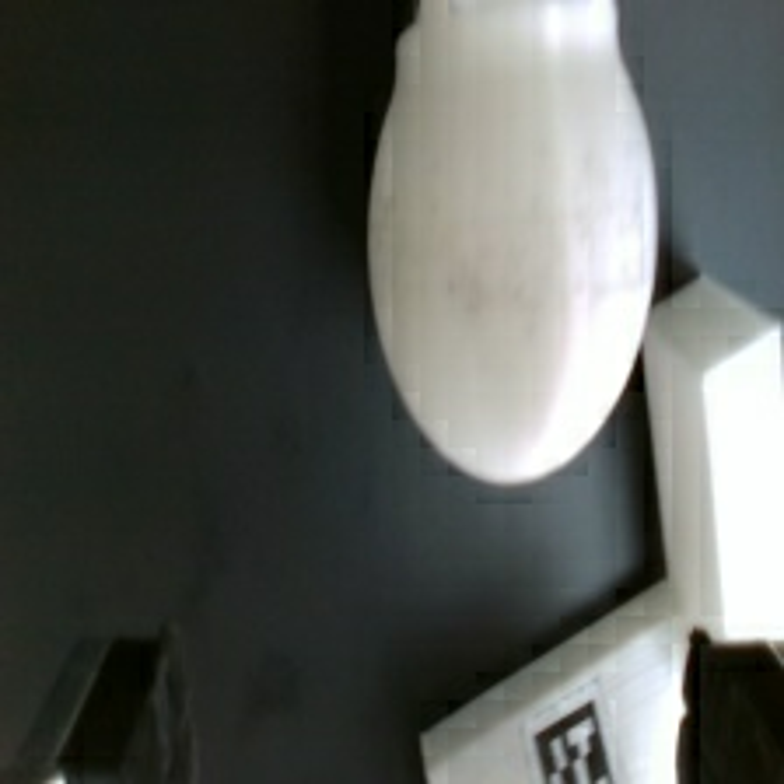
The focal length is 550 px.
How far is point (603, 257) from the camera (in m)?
0.097
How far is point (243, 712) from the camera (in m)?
0.173
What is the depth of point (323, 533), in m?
0.165
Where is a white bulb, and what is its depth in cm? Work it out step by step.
Pixel: (512, 201)
Edge pixels: (372, 241), (652, 241)
Apparent span = 652 - 372 = 280 px
True span: about 5.3 cm
Distance from the camera = focal length * true span / apparent span = 550 * 5.3 / 280 = 10.4 cm
